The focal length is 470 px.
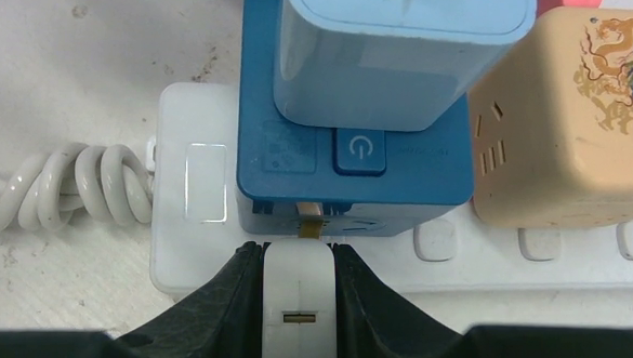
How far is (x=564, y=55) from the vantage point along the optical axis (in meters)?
0.13

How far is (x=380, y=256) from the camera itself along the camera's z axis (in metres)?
0.17

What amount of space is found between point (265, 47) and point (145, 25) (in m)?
0.12

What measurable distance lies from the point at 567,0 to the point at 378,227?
90mm

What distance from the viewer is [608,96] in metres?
0.13

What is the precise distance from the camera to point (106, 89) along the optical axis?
0.20m

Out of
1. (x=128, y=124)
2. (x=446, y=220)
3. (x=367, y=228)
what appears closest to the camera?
(x=367, y=228)

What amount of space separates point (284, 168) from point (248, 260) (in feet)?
0.09

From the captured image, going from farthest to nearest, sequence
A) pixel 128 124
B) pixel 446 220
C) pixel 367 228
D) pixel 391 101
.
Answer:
pixel 128 124, pixel 446 220, pixel 367 228, pixel 391 101

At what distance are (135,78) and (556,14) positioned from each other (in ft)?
0.53

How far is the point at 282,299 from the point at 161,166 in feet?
0.29

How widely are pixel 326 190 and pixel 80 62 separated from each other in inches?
5.75

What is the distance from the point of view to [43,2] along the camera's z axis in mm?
204

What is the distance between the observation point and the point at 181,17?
0.21m

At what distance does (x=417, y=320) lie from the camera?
0.272 ft

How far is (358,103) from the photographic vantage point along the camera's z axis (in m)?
0.10

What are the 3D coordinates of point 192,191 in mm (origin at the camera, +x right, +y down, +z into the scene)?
(-44, 5, 166)

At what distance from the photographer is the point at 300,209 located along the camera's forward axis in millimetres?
122

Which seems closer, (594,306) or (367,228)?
(367,228)

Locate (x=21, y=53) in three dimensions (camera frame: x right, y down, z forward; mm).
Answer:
(-126, -54, 198)

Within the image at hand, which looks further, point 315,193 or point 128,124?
point 128,124

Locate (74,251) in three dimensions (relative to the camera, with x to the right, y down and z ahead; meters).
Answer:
(-0.097, 0.029, 0.183)

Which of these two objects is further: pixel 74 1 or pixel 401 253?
pixel 74 1
